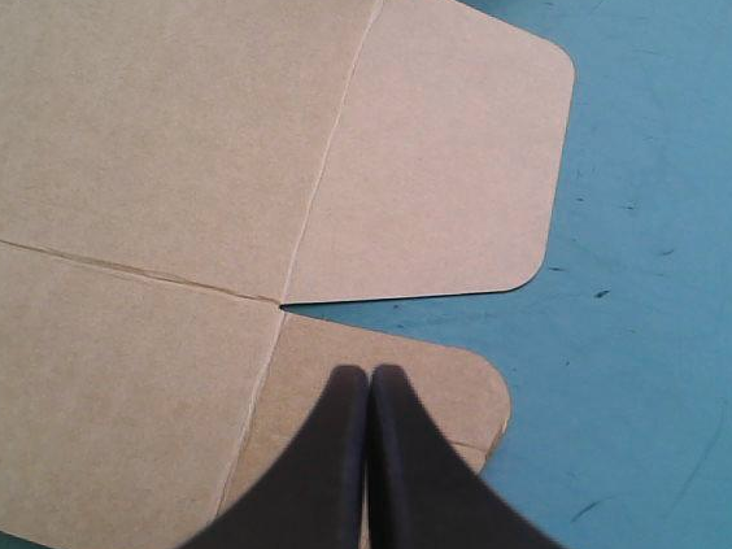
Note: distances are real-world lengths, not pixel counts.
The direct distance between pixel [360, 113] and pixel [269, 397] works out to 0.127 metres.
The photo places pixel [258, 262] at a depth of 0.251 metres.
The vector from pixel [566, 541] to pixel [258, 262] has a length of 0.145 metres.
The camera's distance to pixel [566, 541] comes out to 0.215 metres.
The range from the camera to pixel [360, 113] is 0.278 metres.
The photo places pixel [693, 9] at a depth of 0.295 metres.
The distance of pixel [118, 229] from pixel [240, 31] is about 0.112 metres.
